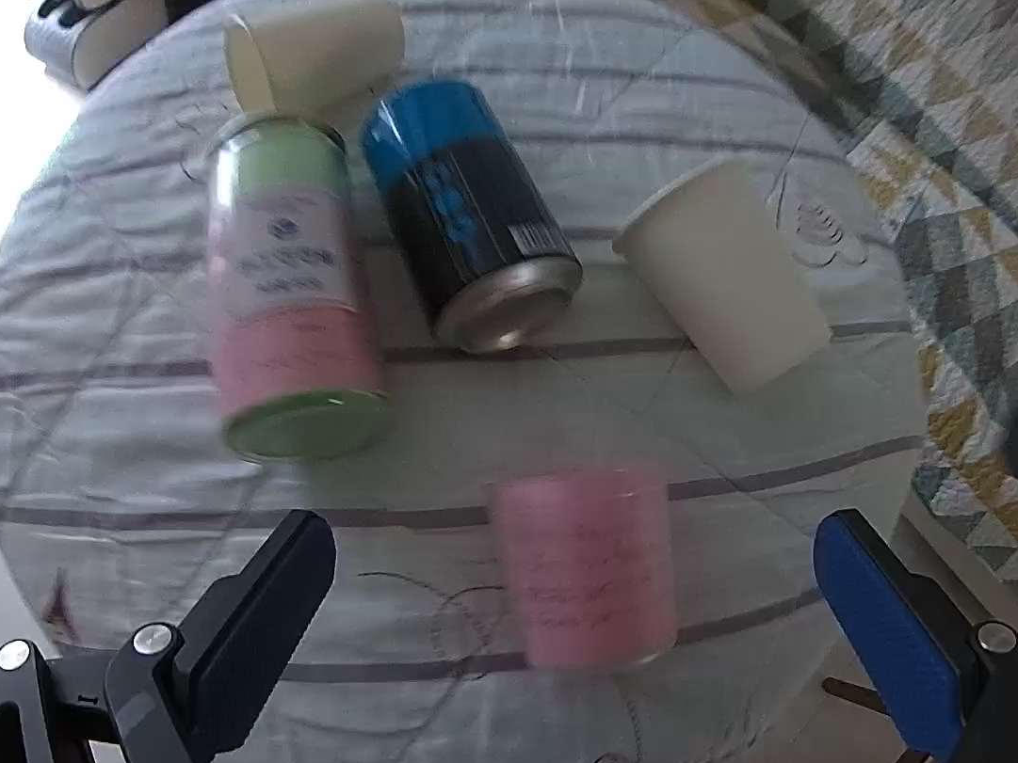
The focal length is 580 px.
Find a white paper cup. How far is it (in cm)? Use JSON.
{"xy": [705, 247], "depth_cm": 23.0}
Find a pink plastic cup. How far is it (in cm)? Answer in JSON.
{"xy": [585, 541], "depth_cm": 17.3}
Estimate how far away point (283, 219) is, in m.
0.189
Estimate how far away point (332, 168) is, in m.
0.218
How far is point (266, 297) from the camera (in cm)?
17.6
